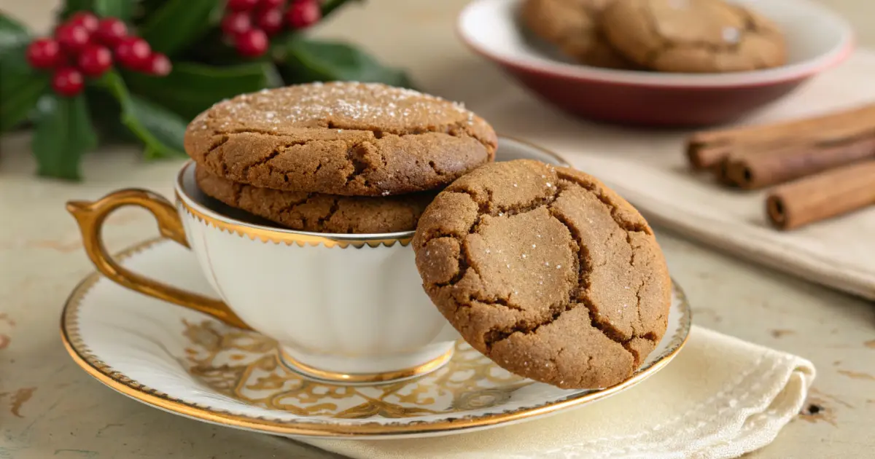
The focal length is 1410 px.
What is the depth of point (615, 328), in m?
0.315
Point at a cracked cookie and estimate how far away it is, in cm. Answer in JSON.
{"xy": [340, 140], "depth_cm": 32.3}
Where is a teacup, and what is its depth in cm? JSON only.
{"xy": [298, 280], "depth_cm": 33.0}
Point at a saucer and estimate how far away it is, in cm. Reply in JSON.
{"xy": [275, 392], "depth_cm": 34.5}
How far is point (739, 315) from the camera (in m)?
0.415
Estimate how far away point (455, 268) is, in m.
0.308
